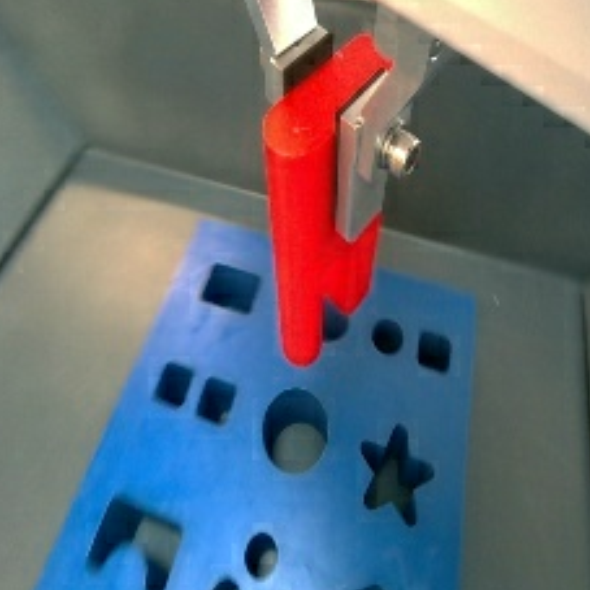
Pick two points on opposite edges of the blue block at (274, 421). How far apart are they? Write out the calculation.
Actual size ≈ 23.0 cm
Opposite edges: (116, 412), (466, 433)
Size in the image = √((466 − 116)² + (433 − 412)²) = 351 px
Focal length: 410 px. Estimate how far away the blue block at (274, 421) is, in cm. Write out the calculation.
Depth = focal length × actual size / size in the image = 410 × 23.0 / 351 = 26.9 cm
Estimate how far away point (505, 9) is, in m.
0.065
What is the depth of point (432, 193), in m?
0.366
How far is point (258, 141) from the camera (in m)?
0.393
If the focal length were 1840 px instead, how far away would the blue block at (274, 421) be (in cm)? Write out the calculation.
Depth = focal length × actual size / size in the image = 1840 × 23.0 / 351 = 120.6 cm
